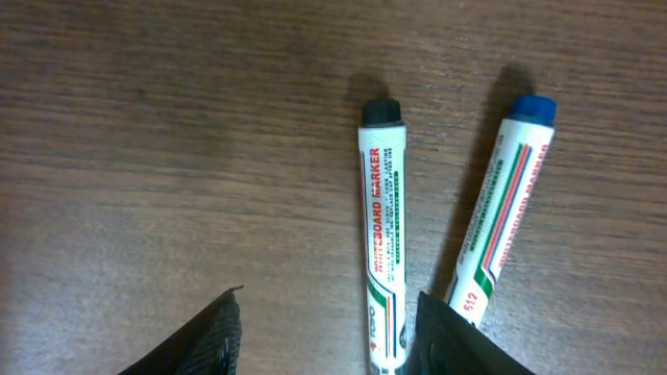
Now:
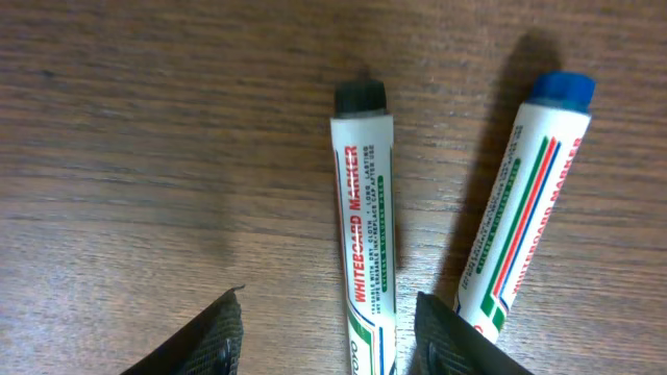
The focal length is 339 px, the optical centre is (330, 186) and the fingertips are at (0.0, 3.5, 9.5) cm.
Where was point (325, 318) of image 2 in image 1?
[347, 292]
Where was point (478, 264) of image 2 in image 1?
[471, 243]
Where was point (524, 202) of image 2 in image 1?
[506, 194]
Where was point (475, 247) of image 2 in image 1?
[469, 230]
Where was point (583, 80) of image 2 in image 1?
[547, 102]
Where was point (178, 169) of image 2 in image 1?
[235, 166]
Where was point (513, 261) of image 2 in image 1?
[498, 240]
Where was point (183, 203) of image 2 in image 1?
[237, 193]
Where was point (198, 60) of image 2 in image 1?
[256, 82]
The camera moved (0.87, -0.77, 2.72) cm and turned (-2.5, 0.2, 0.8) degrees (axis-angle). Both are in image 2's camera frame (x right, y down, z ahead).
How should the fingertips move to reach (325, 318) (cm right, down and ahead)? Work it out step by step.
Same point in image 1: (347, 292)
Lens distortion: small
With the camera's turn undone = (347, 292) rotated by (2.5, -0.2, -0.8) degrees = (347, 276)
Shift in y = 276 − 318 = -42 px
Pixels from centre = 276 − 186 = 90 px
Depth = (focal length × move down − pixels from centre × move ahead) ÷ shift = (339 × (-0.77) − 90 × 2.72) ÷ (-42) = (-261.03 − 244.8) ÷ (-42) = -505.83 ÷ (-42) = 12.0 cm
Right of the camera = (x − centre x) × depth ÷ focal length = (325 − 330) × 12.0 ÷ 339 = -0.2 cm
Down from the camera = (y − centre y) × depth ÷ focal length = (318 − 186) × 12.0 ÷ 339 = 4.7 cm
Offset = (right, down, depth) − fingertips = (-0.2, 4.7, 12.0) − (0.0, 3.5, 9.5) = (-0.2, 1.2, 2.5) cm
Between the fingers? no
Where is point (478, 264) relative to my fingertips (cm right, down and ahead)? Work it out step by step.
Same point in image 1: (471, 243)
Lens distortion: small
With the camera's turn undone = (471, 243) rotated by (2.5, -0.2, -0.8) degrees = (469, 226)
Shift in y = 226 − 264 = -38 px
Pixels from centre = 226 − 186 = 40 px
Depth = (focal length × move down − pixels from centre × move ahead) ÷ shift = (339 × (-0.77) − 40 × 2.72) ÷ (-38) = (-261.03 − 108.8) ÷ (-38) = -369.83 ÷ (-38) = 9.7 cm
Right of the camera = (x − centre x) × depth ÷ focal length = (478 − 330) × 9.7 ÷ 339 = 4.2 cm
Down from the camera = (y − centre y) × depth ÷ focal length = (264 − 186) × 9.7 ÷ 339 = 2.2 cm
Offset = (right, down, depth) − fingertips = (4.2, 2.2, 9.7) − (0.0, 3.5, 9.5) = (4.2, -1.3, 0.2) cm
Between the fingers? maybe
